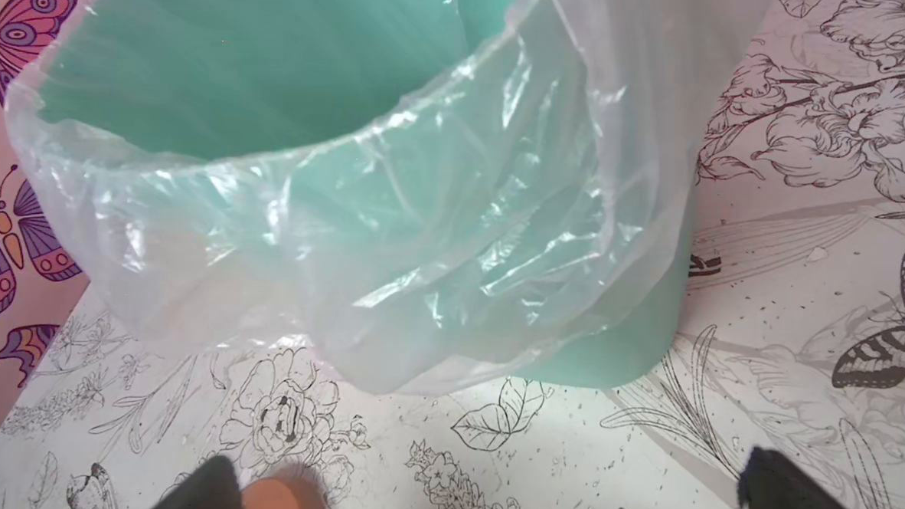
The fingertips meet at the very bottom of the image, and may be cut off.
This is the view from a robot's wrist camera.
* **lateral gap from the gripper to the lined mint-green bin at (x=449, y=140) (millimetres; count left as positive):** 8
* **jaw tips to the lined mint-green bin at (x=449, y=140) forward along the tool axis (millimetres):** 27
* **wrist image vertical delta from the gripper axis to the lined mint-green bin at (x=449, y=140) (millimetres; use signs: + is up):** 53
